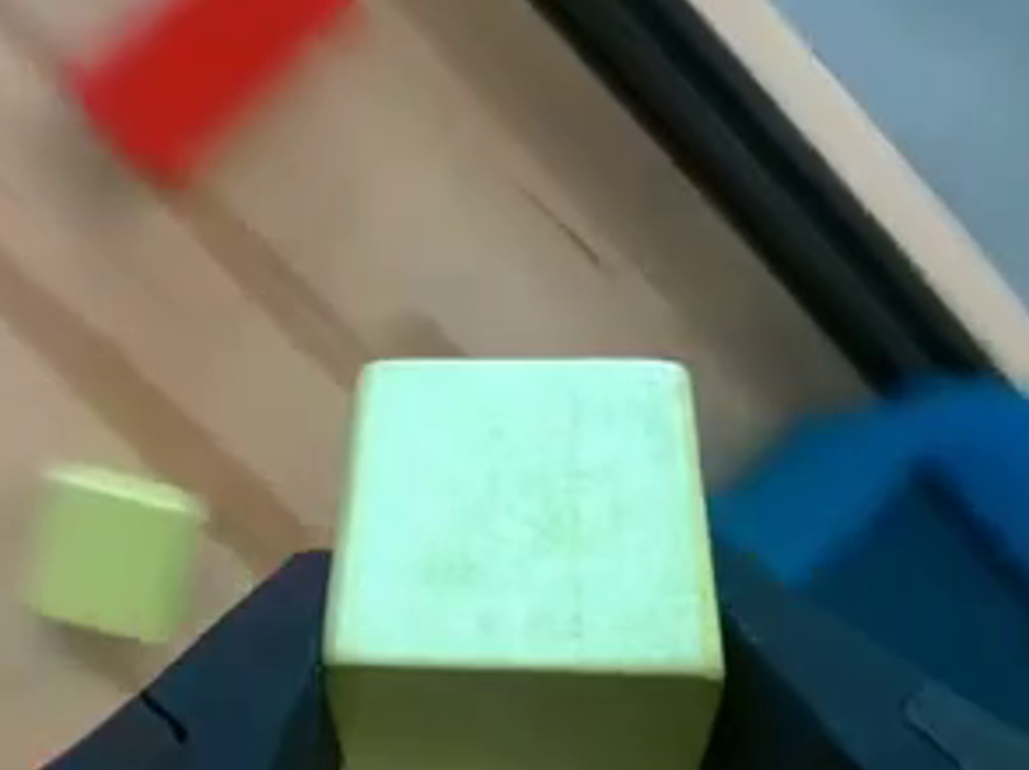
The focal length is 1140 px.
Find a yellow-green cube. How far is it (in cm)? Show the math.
Location: (526, 579)
Edge pixels: (327, 591), (715, 591)
Size in pixels = 715 - 327 = 388 px
True size ≈ 2.9 cm
Depth = focal length * true size / size in pixels = 1140 * 2.9 / 388 = 8.5 cm
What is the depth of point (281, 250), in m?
0.27
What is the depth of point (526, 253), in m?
0.28
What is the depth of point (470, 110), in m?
0.27
